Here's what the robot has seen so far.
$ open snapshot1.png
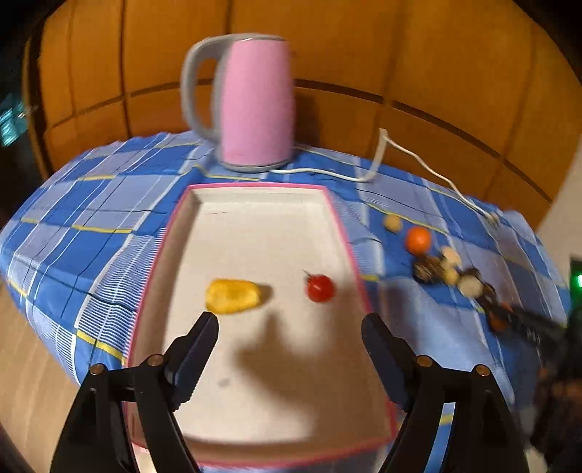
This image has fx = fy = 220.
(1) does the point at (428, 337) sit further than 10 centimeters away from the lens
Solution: Yes.
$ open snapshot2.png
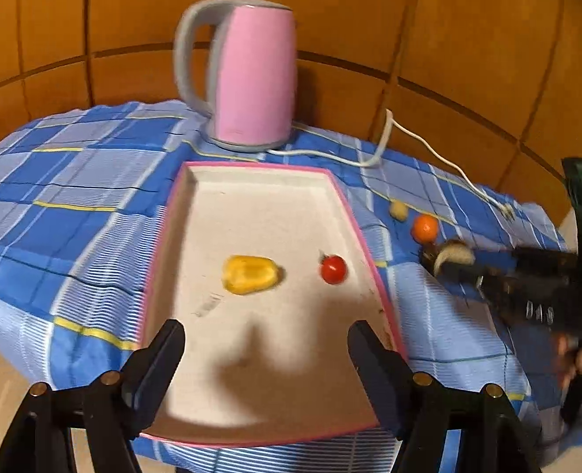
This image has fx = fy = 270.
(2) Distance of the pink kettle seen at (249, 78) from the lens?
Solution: 33.2 centimeters.
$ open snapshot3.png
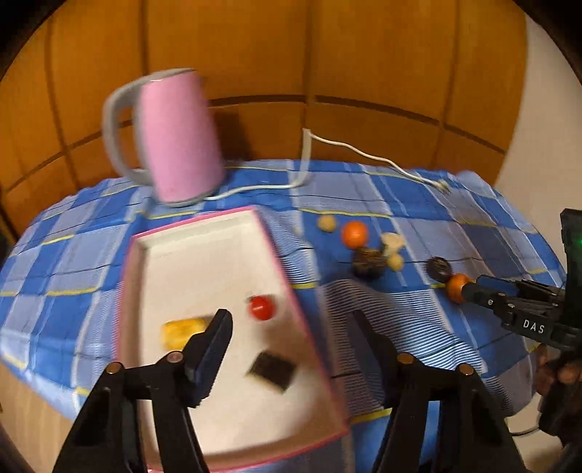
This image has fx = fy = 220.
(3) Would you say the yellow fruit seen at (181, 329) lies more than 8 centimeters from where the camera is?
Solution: Yes.
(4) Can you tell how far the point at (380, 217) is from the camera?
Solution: 36.8 centimeters.
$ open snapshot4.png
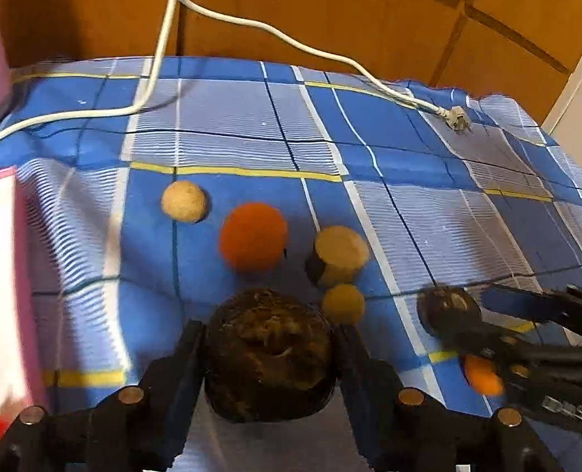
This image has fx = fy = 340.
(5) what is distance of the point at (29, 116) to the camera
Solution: 22.7 centimeters.
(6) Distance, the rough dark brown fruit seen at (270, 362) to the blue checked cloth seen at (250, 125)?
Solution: 23.8 centimeters.
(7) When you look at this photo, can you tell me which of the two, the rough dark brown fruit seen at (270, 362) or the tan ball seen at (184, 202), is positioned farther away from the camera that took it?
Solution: The tan ball.
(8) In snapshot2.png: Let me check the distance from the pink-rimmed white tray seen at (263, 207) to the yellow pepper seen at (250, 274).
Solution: 12.2 centimeters.
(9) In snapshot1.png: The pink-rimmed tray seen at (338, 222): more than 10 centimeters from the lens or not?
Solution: Yes.
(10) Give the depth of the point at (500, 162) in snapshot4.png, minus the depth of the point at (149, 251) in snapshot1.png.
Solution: 16.6 centimeters.
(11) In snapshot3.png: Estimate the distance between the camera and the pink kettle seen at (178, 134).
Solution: 27.9 centimeters.
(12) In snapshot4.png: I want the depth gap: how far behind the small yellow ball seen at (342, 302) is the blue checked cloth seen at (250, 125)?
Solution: 11.3 centimeters.
